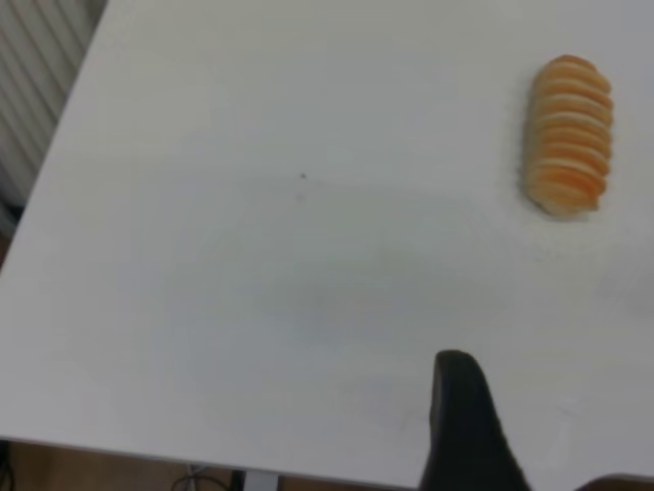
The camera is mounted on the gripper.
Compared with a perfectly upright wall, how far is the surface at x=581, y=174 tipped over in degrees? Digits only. 74
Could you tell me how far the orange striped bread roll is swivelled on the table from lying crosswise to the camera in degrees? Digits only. 75
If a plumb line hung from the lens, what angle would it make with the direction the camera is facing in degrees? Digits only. 28
